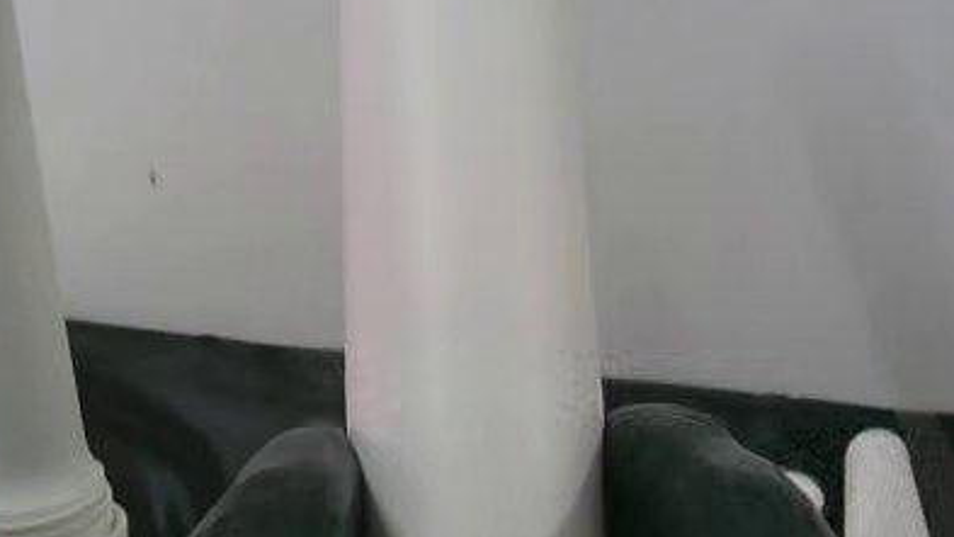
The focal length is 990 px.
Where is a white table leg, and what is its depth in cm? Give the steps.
Location: (469, 241)
Opposite edges: (345, 274), (590, 261)
Span in the image = √((590 - 345)² + (274 - 261)²) = 245 px
Real span ≈ 2.4 cm
Depth = focal length × real span / span in the image = 990 × 2.4 / 245 = 9.7 cm
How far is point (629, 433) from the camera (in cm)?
8.7
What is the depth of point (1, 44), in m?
0.291
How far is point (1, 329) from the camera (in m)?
0.304
